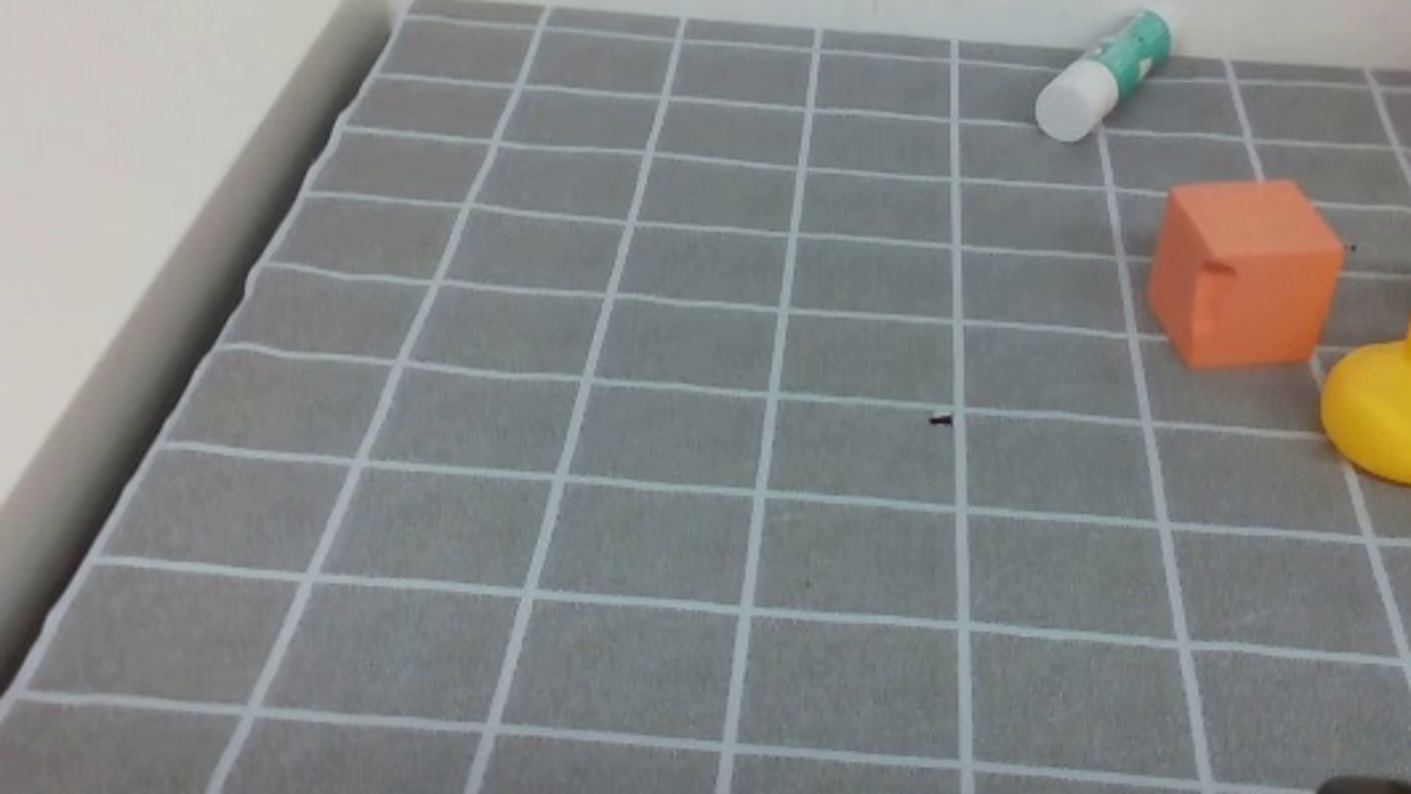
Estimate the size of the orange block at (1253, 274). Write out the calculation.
Real size ~ 5.0 cm
Edge pixels: (1151, 274), (1335, 274)
Size in the image = 1335 - 1151 = 184 px
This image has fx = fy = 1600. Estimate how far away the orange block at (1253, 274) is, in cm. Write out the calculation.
Distance from the camera = focal length * real size / size in the image = 1600 * 5.0 / 184 = 43.5 cm
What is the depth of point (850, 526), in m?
0.39
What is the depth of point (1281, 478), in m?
0.41
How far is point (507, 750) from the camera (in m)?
0.34
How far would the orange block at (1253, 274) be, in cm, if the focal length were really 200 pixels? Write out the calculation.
Distance from the camera = focal length * real size / size in the image = 200 * 5.0 / 184 = 5.4 cm
